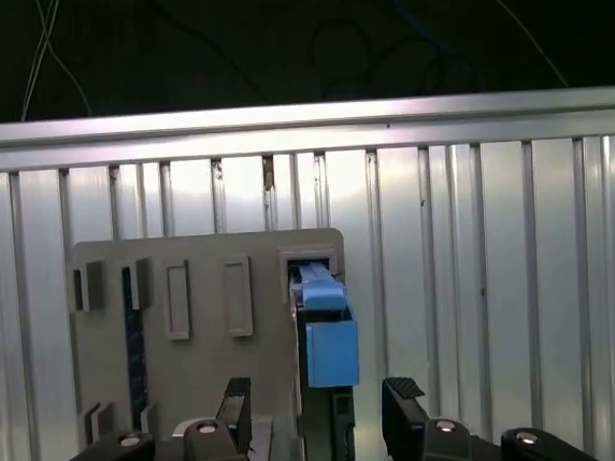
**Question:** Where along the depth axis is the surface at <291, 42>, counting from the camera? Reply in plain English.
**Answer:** Along the camera's viewing axis, the surface at <291, 42> is 45.6 inches out.

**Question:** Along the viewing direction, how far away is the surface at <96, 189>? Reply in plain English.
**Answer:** Looking through the camera, the surface at <96, 189> is about 12.8 inches away.

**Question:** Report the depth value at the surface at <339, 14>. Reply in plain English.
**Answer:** The camera is separated from the surface at <339, 14> by 45.6 inches.

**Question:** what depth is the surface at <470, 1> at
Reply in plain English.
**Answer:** Looking through the camera, the surface at <470, 1> is about 45.7 inches away.

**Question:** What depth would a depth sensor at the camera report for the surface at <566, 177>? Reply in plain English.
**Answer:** The camera is separated from the surface at <566, 177> by 13.2 inches.

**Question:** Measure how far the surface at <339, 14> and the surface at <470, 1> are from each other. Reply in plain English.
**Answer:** In the real scene, the surface at <339, 14> and the surface at <470, 1> are separated by 14.0 inches, point to point.

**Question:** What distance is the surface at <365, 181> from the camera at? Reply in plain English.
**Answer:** The depth at the surface at <365, 181> is 13.1 inches.

